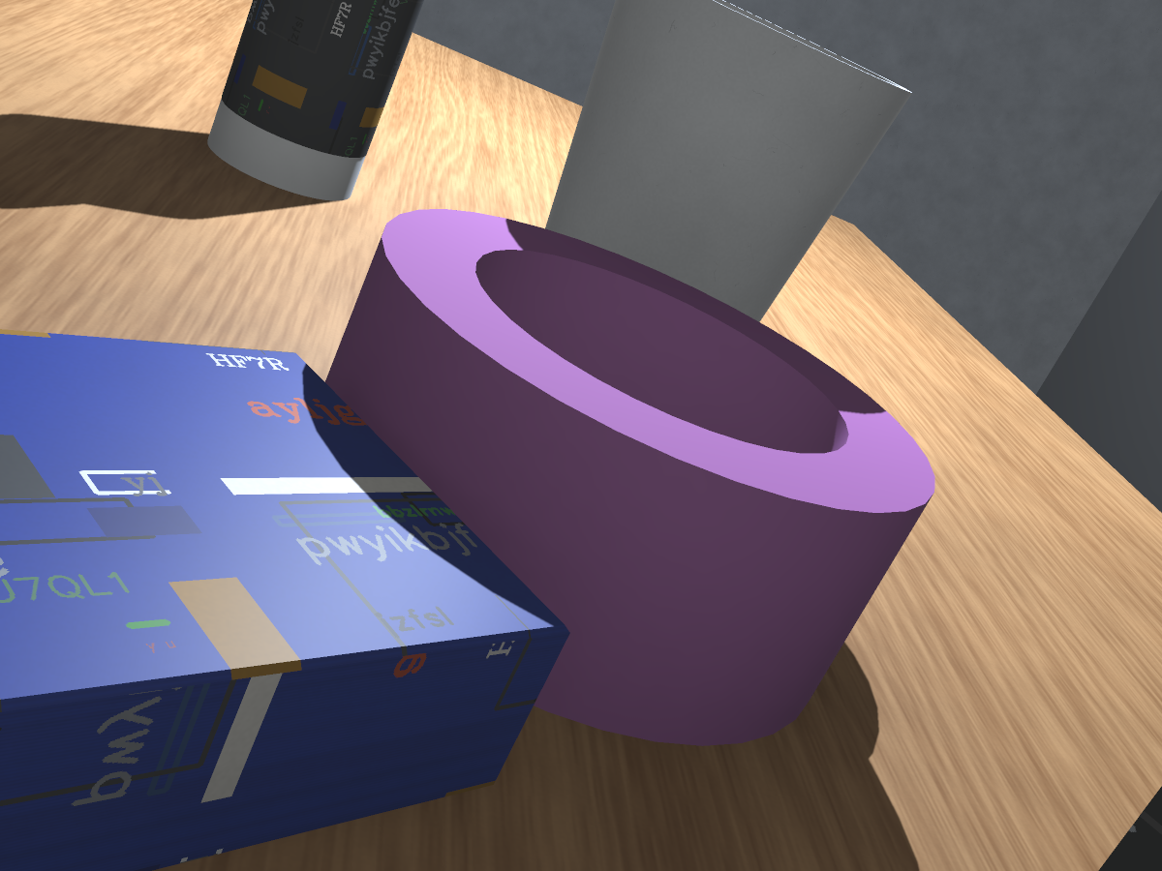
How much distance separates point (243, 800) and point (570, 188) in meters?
0.205

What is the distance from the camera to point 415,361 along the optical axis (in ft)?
0.660

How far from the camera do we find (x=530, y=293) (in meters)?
0.265

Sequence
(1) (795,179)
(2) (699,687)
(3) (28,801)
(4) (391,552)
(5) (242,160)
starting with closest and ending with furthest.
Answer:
(3) (28,801) → (4) (391,552) → (2) (699,687) → (1) (795,179) → (5) (242,160)

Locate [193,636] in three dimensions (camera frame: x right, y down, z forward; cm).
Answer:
(-4.1, 2.1, 13.5)

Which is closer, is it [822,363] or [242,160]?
[822,363]

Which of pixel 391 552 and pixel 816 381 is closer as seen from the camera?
pixel 391 552

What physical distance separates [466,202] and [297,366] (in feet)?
0.926

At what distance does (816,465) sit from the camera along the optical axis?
0.212 m

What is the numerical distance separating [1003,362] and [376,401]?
113.50 inches

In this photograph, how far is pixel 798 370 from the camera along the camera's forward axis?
0.865 ft

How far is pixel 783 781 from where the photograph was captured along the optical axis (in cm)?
21.5

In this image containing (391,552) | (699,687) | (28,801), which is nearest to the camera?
(28,801)

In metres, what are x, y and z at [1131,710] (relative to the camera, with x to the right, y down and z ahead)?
(0.133, 0.067, 0.309)

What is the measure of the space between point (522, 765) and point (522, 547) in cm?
3.2

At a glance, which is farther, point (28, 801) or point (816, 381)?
point (816, 381)

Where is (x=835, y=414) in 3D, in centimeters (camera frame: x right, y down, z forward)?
(5.0, -0.4, 24.9)

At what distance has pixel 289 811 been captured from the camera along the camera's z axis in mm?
152

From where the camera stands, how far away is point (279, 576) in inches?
5.99

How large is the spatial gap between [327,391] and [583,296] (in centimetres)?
8.2

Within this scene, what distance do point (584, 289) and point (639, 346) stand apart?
0.018 m

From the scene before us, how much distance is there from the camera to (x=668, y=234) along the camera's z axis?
0.997ft

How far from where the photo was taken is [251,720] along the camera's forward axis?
138 millimetres
